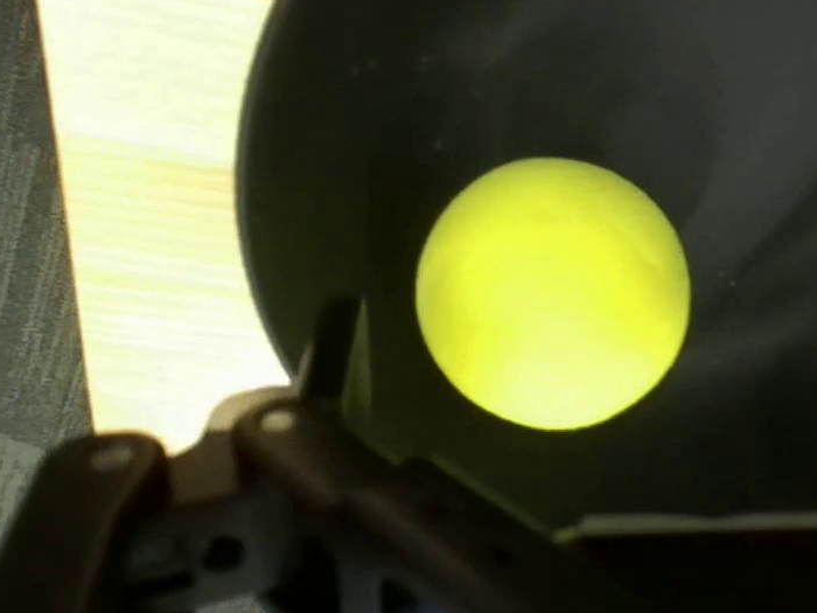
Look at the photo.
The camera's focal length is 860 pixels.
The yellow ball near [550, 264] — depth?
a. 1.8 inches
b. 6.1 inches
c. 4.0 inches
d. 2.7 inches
b. 6.1 inches

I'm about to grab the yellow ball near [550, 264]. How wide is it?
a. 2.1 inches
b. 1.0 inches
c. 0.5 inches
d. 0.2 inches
a. 2.1 inches

